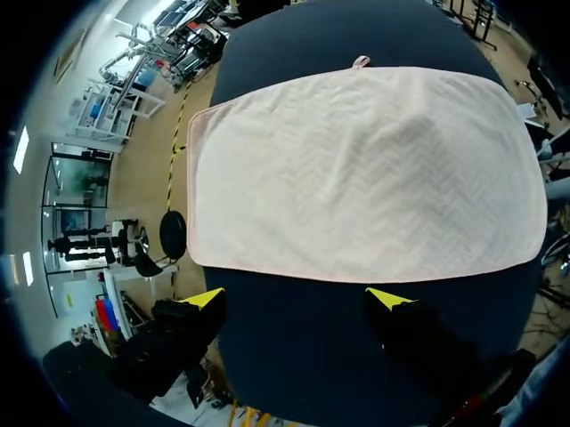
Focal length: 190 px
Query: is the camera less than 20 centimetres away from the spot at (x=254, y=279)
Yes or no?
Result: no
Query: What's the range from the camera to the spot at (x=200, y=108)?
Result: 143.3 centimetres
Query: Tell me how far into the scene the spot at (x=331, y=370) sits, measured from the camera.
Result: 24.4 centimetres
